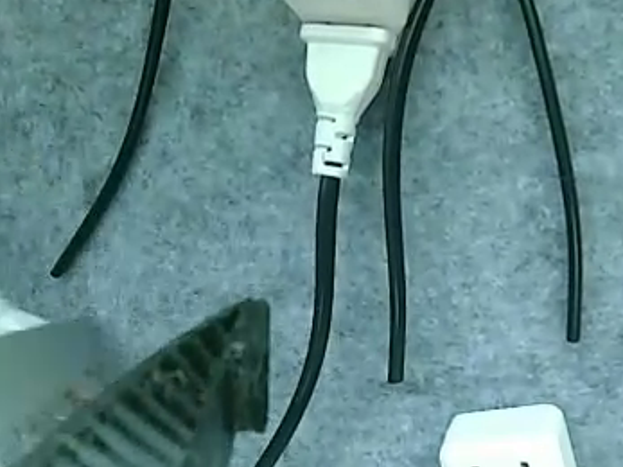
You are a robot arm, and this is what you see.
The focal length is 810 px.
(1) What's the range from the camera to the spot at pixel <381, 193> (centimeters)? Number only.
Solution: 22.1
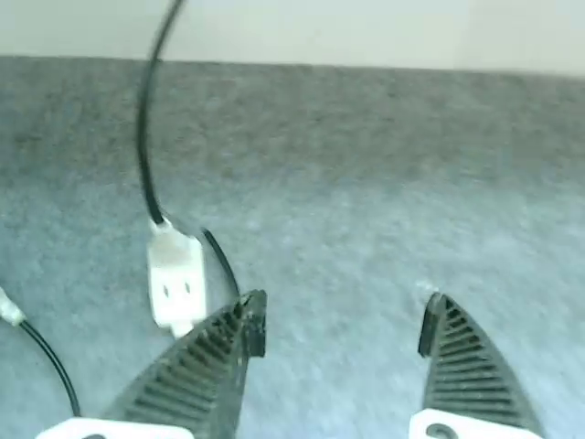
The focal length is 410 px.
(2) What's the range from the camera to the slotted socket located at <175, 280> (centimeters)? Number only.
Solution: 23.7
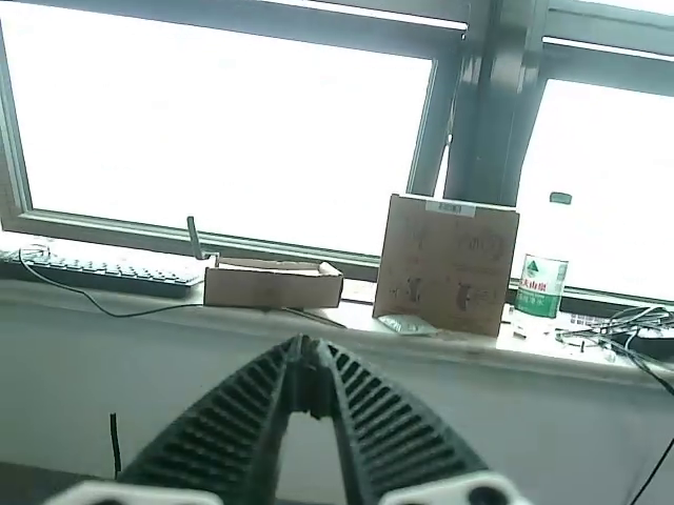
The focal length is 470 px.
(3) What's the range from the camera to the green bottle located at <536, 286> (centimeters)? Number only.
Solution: 74.2
